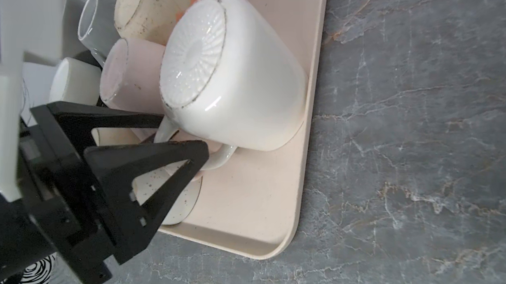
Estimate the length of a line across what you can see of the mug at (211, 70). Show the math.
Real span ~ 10.5 cm
Endpoints: (160, 69), (304, 73)
Apparent span = sqrt((304 - 160)**2 + (73 - 69)**2) = 144 px
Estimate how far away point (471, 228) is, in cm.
15.1
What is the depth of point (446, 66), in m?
0.173
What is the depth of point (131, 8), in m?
0.251
